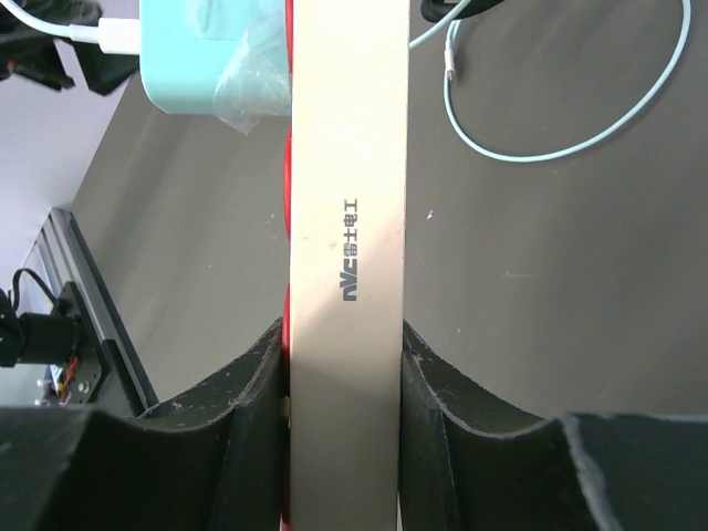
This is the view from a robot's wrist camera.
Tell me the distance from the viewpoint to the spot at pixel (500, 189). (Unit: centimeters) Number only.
26.0
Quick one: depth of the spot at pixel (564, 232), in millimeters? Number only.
233
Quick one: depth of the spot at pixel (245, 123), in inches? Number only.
5.6
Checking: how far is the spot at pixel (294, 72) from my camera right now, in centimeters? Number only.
10.5
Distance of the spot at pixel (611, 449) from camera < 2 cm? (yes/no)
No.
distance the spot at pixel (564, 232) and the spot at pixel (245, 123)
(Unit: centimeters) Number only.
17.8
